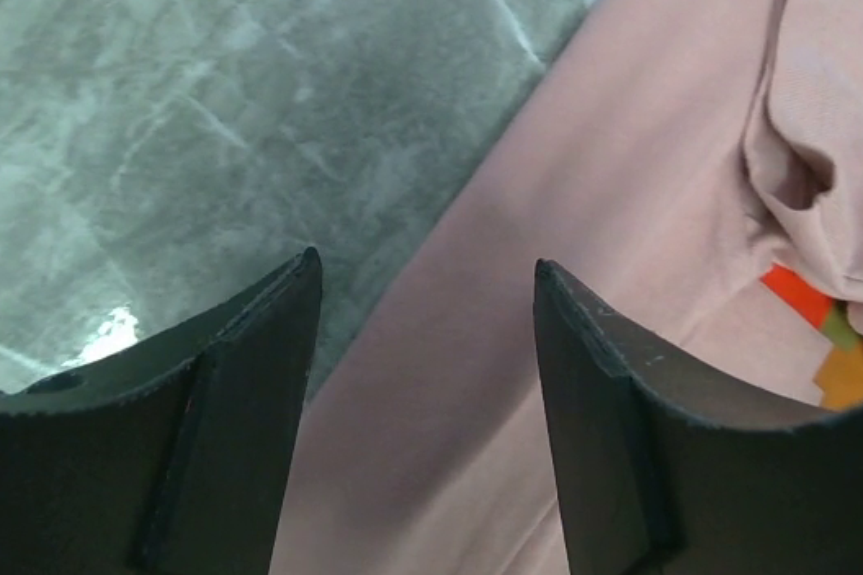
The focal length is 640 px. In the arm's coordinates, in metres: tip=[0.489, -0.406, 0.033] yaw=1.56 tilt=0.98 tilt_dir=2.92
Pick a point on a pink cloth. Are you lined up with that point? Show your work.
Pink cloth: at (759, 102)
Spot straight below the gripper: (415, 269)
Gap right in the picture ≈ 0.098 m
Gap up in the picture ≈ 0.047 m
Picture right, in the arm's axes = (cos(yaw), sin(yaw)) = (cos(1.56), sin(1.56)) = (0.011, 1.000)
Picture up, in the arm's axes = (-sin(yaw), cos(yaw)) = (-1.000, 0.011)
Move = gap right * picture right + gap up * picture up = 0.098 * (0.011, 1.000) + 0.047 * (-1.000, 0.011) = (-0.046, 0.099) m
Target = tip + move = (0.489, -0.406) + (-0.046, 0.099) = (0.443, -0.307) m
Length of the move = sqrt((-0.046)^2 + 0.099^2) = 0.109 m
Lined up (within 0.02 m)? 0.109 >= 0.02, so no
